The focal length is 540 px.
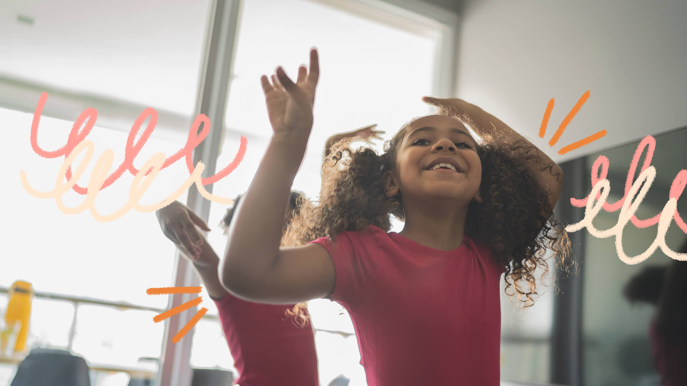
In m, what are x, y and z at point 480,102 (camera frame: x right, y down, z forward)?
(0.65, -0.43, 2.54)

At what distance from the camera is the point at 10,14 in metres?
2.08

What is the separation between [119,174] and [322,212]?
57.0 inches

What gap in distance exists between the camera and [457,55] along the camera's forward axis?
2828 mm

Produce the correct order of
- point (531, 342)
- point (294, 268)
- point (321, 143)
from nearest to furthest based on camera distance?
point (294, 268)
point (531, 342)
point (321, 143)

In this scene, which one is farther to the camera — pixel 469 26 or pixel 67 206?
pixel 469 26

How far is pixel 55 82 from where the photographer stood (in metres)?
2.10

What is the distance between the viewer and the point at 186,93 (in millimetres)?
2326

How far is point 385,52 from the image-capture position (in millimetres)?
2773

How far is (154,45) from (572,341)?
197 cm

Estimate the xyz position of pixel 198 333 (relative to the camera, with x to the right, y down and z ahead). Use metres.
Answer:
(-0.60, 0.58, 2.23)

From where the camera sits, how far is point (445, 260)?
2.57ft

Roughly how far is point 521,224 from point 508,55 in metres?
1.68

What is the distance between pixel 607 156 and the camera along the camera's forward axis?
1712 mm

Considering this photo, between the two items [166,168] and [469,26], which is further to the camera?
[469,26]

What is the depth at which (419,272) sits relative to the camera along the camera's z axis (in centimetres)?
74

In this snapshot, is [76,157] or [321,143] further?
[321,143]

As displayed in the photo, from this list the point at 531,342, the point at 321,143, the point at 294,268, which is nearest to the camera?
the point at 294,268

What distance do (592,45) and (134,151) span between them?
1.77 m

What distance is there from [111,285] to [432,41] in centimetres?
199

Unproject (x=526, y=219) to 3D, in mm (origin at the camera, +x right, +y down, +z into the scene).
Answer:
(319, 46, 938)

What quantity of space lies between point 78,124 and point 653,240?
202cm

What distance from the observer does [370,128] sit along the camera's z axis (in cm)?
132
